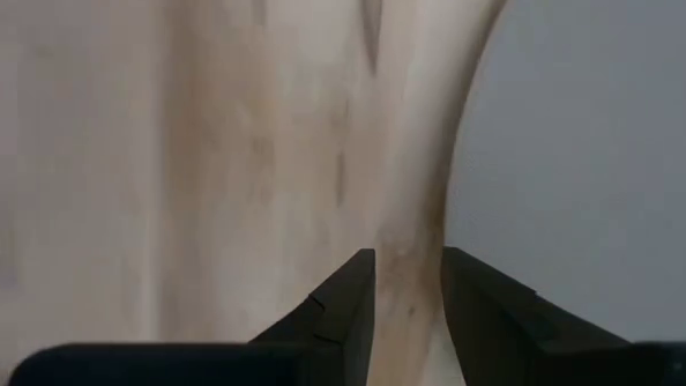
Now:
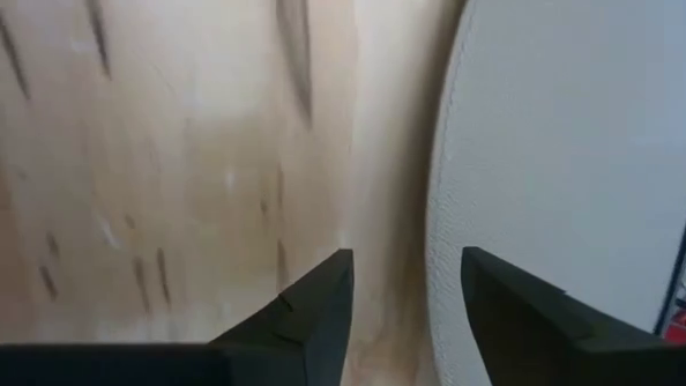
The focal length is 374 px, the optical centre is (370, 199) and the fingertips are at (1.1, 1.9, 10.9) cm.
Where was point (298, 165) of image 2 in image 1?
[362, 102]
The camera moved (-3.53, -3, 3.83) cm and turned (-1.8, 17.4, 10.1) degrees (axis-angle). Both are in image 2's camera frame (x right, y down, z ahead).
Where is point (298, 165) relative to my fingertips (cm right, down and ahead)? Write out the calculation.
In image 1: (362, 102)
Lens distortion: small
With the camera's turn undone = (362, 102) rotated by (1.8, -17.4, -10.1) degrees = (224, 96)
Parallax in x = 224 − 298 = -74 px
Pixels from centre = 224 − 370 = -146 px
Depth = (focal length × move right − pixels from centre × move ahead) / parallax = (374 × (-3.53) − (-146) × 3.83) / (-74) = (-1320.22 − (-559.18)) / (-74) = -761.04 / (-74) = 10.3 cm
Right of the camera = (x − centre x) × depth / focal length = (298 − 370) × 10.3 / 374 = -2.0 cm
Down from the camera = (y − centre y) × depth / focal length = (165 − 199) × 10.3 / 374 = -0.9 cm
Offset = (right, down, depth) − fingertips = (-2.0, -0.9, 10.3) − (1.1, 1.9, 10.9) = (-3.1, -2.8, -0.6) cm
Would the fingertips close on that exact spot? no
